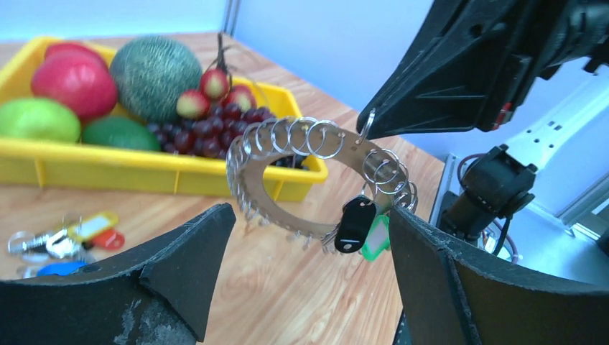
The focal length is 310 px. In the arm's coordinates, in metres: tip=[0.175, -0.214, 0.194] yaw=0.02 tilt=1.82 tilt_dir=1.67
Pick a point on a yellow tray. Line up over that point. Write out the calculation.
Yellow tray: pixel (52, 164)
Spot straight below the gripper: below the picture
Gap right in the picture ≈ -0.214 m
Gap up in the picture ≈ 0.135 m
Picture right, in the arm's axes = (cos(yaw), sin(yaw)) = (cos(0.02), sin(0.02)) = (1.000, 0.020)
Picture up, in the arm's axes = (-sin(yaw), cos(yaw)) = (-0.020, 1.000)
Move = gap right * picture right + gap up * picture up = -0.214 * (1.000, 0.020) + 0.135 * (-0.020, 1.000) = (-0.217, 0.131) m
Target = tip + move = (0.175, -0.214) + (-0.217, 0.131) = (-0.042, -0.083) m
Distance to move = sqrt((-0.217)^2 + 0.131^2) = 0.253 m
Lined up before moving (within 0.02 m)? 0.253 >= 0.02, so no
